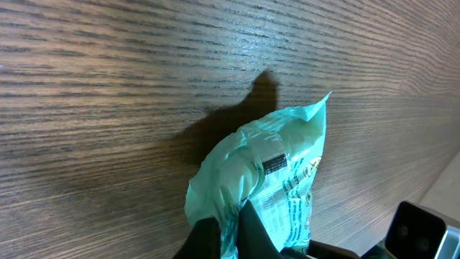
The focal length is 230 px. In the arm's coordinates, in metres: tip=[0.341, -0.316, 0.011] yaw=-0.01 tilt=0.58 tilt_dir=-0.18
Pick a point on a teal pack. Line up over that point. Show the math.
Teal pack: at (259, 166)
Spot straight below the gripper: (202, 178)
Gap right in the image ≈ 0.012 m
Gap up in the image ≈ 0.021 m
Image right, in the arm's axes = (cos(yaw), sin(yaw)) = (cos(-0.01), sin(-0.01)) = (1.000, -0.010)
Image up, in the arm's axes = (-sin(yaw), cos(yaw)) = (0.010, 1.000)
Move = gap right * image right + gap up * image up = 0.012 * (1.000, -0.010) + 0.021 * (0.010, 1.000) = (0.012, 0.021) m
Goal = tip + move = (0.341, -0.316) + (0.012, 0.021) = (0.353, -0.295) m
Length of the move = sqrt(0.012^2 + 0.021^2) = 0.024 m
Already lined up (within 0.02 m)? 0.024 >= 0.02, so no
